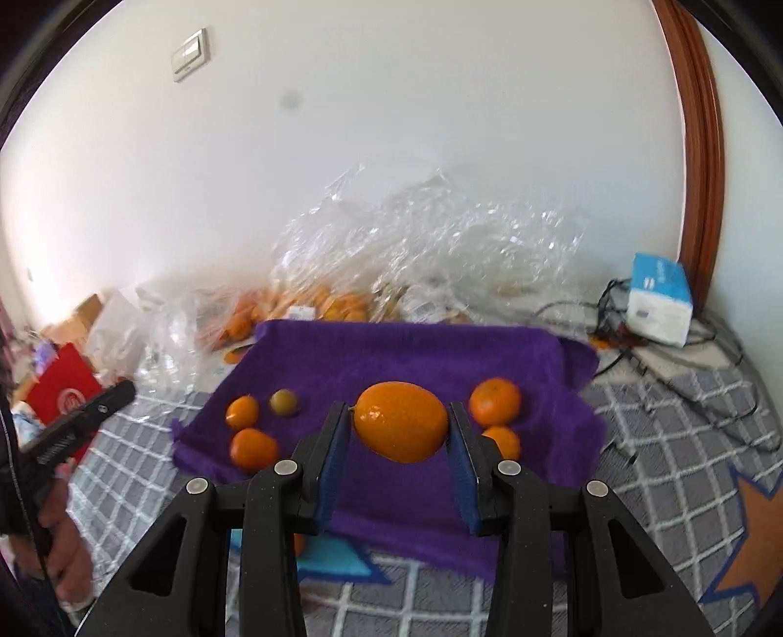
[INFO] measured depth of the purple towel (cm): 19.0
[INFO] breadth of the orange located at (401, 421) (cm): 3.4
[INFO] foreground pick, the oval fruit located at (243, 412) vs the orange located at (401, 421): orange
